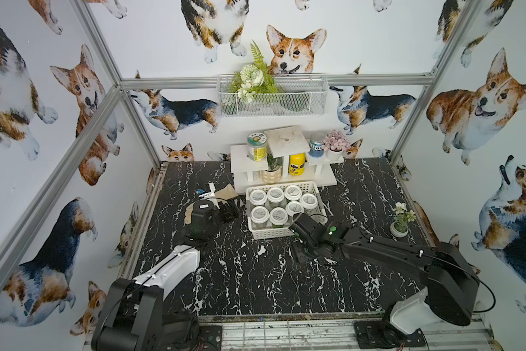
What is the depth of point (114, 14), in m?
0.782
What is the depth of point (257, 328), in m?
0.782
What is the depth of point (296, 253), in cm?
75.3
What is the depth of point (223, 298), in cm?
83.3
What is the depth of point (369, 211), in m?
1.051
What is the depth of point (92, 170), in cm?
79.2
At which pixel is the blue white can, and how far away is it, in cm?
(316, 150), 100.1 cm
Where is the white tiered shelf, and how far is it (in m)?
(289, 161), 1.089 m
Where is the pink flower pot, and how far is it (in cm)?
(334, 143), 94.3 cm
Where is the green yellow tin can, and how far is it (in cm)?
(257, 142), 96.7 cm
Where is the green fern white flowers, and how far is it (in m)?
(256, 79), 0.785 m
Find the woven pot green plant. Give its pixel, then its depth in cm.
(272, 174), 107.8 cm
